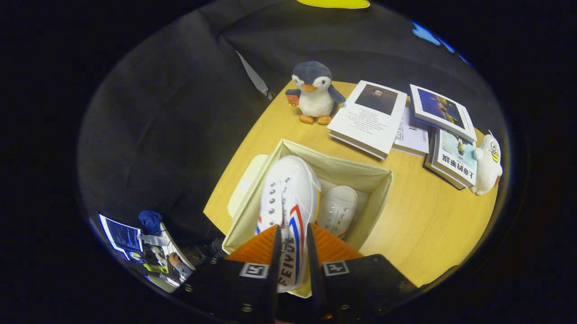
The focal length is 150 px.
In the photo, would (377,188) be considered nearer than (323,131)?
Yes

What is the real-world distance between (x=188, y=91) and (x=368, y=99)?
82.7cm

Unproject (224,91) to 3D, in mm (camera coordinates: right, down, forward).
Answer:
(-410, -522, 702)

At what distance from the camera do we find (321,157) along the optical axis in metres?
0.24

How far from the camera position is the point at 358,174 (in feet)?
0.74

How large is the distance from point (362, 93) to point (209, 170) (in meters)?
0.94

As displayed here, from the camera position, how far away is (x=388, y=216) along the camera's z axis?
0.28 meters

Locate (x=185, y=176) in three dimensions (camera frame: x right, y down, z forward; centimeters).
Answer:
(-65.0, 6.1, 71.9)

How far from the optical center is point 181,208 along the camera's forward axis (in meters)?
0.75

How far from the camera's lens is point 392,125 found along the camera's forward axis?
299mm

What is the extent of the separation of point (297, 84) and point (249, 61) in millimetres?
685

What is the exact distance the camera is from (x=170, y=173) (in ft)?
2.07

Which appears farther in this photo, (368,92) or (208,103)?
(208,103)

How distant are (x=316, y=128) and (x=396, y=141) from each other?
0.26 metres

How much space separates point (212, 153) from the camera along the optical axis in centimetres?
83.1

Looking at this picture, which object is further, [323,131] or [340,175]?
[323,131]

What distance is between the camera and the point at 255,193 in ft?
0.79

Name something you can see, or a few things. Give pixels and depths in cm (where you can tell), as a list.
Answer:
- round wooden table [428, 225]
- white duck toy [488, 164]
- box [372, 204]
- penguin plush [315, 92]: 34.0 cm
